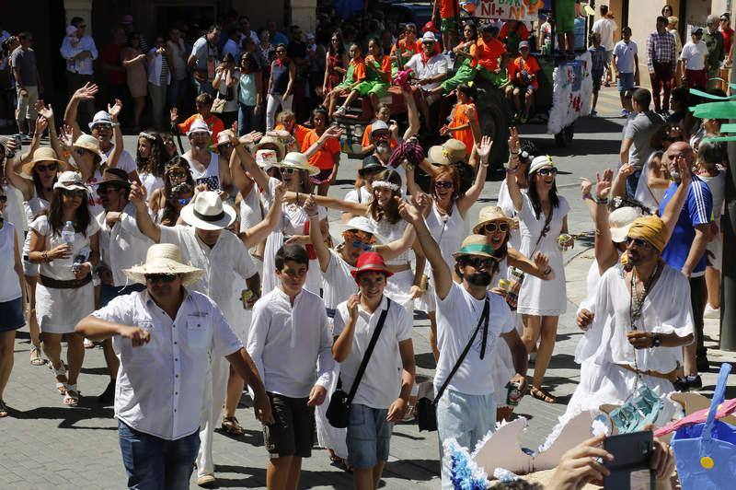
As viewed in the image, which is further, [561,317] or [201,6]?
[201,6]

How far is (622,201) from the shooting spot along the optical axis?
61.7 feet

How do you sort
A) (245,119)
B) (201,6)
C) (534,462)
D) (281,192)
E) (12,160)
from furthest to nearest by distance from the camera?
(201,6)
(245,119)
(12,160)
(281,192)
(534,462)

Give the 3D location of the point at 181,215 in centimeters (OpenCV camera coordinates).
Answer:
(-128, -20, 1448)

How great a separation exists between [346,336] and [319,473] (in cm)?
205

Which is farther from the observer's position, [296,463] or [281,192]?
[281,192]

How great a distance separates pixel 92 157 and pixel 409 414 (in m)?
7.86

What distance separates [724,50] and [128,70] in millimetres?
13431

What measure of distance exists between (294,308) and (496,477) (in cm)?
457

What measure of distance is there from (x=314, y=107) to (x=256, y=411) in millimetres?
31036

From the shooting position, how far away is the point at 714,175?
18.3 meters

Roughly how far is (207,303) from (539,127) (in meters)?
31.8

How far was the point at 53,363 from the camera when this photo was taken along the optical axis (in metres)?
16.3

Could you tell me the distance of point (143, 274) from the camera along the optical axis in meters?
11.2

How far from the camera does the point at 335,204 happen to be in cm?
1684

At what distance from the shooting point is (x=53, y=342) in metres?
16.2

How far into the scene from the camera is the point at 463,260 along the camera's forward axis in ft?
38.3

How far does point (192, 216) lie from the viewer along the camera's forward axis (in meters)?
14.3

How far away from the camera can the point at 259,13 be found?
47.5m

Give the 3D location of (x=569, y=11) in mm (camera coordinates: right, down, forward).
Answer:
(3459, -3995, 36132)

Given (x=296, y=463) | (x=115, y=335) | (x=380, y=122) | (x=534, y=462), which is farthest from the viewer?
(x=380, y=122)

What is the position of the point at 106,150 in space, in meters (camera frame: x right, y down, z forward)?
(-2.63, -0.95, 21.22)

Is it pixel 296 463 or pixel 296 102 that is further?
pixel 296 102
